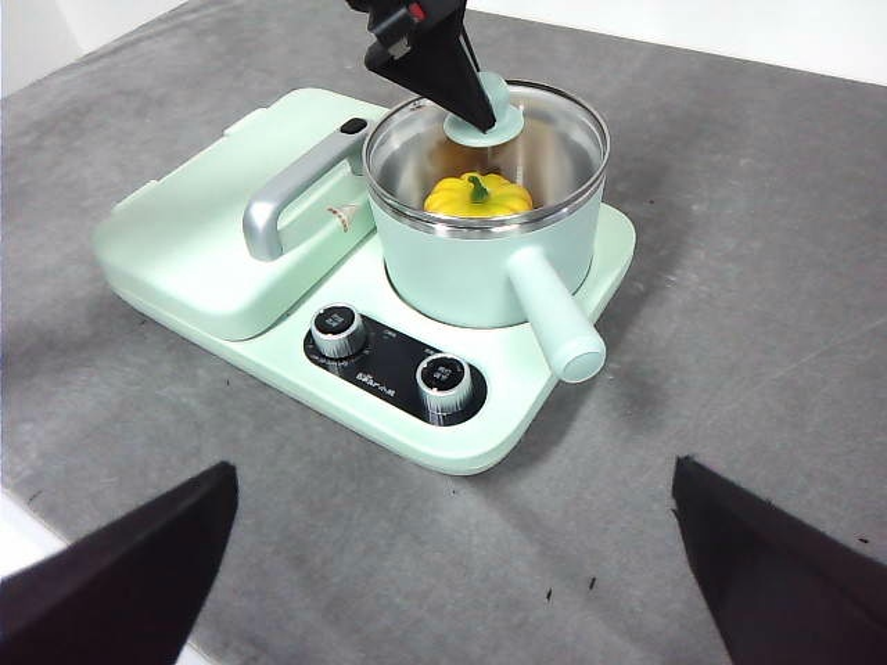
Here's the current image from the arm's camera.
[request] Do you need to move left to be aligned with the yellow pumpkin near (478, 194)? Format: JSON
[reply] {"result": false}
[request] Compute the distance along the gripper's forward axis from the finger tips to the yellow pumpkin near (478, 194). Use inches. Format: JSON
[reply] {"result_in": 12.8}
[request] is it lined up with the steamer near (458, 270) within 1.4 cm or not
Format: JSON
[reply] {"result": false}
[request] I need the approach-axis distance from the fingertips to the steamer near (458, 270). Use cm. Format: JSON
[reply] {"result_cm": 26.4}
